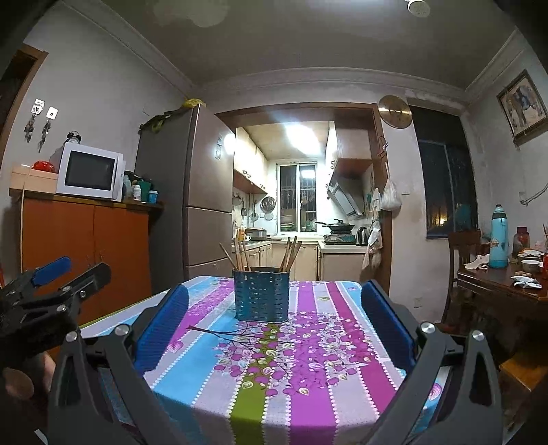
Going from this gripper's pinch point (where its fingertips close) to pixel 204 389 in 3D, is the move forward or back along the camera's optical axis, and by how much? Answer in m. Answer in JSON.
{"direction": "forward", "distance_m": 0.112}

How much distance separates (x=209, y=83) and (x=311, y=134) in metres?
1.594

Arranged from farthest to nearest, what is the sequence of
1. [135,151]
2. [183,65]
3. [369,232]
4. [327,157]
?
[327,157] > [369,232] > [183,65] > [135,151]

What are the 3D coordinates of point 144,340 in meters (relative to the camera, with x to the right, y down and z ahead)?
(-0.052, 0.045, 0.063)

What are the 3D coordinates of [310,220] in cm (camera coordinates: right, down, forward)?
(67.5, -10.9, 397.8)

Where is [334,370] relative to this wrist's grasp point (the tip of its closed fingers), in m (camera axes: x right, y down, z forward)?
(0.103, 0.217, 0.168)

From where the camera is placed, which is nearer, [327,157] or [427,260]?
[427,260]

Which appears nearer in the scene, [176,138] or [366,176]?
[176,138]

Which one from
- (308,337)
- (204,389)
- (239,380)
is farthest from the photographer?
(308,337)

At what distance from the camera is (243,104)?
1.812m

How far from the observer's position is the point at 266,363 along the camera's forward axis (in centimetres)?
33.2

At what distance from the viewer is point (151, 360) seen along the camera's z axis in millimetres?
63

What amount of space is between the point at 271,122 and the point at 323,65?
82.6cm

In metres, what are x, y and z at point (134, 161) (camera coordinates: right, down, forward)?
(-1.097, -0.510, 1.318)

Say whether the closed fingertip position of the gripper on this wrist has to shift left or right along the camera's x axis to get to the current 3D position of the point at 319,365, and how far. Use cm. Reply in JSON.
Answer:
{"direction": "right", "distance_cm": 8.0}

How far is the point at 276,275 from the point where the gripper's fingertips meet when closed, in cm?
38.9

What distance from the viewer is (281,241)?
3.521 m

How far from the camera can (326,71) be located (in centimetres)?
161.2

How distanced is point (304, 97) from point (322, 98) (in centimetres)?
16.5

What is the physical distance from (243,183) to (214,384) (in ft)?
9.861

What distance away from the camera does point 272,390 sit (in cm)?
25.4

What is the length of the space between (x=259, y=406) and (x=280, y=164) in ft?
13.341

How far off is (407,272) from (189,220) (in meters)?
1.697

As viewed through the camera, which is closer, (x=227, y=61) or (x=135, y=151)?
(x=135, y=151)

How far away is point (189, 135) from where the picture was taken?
116.5 centimetres

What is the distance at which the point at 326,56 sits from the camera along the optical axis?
4.680 ft

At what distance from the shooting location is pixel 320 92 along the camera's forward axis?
65.79 inches
